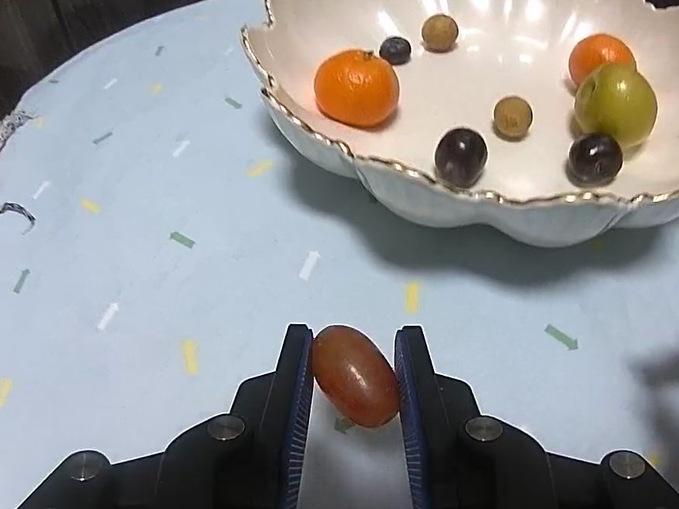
gripper opening for the red oval fruit @ (352, 371)	0.017 meters
depth to the red oval fruit @ (352, 371)	0.107 meters
camera-to-scalloped bowl distance	0.317 meters
